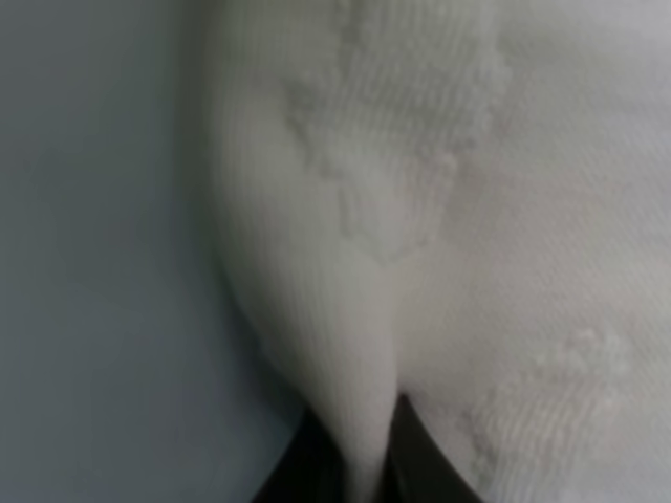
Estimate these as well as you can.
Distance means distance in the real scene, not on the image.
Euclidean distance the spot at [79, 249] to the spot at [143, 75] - 3 centimeters
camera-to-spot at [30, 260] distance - 12 centimeters
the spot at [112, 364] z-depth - 12 centimeters
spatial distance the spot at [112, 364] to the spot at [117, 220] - 3 centimeters
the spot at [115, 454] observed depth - 13 centimeters
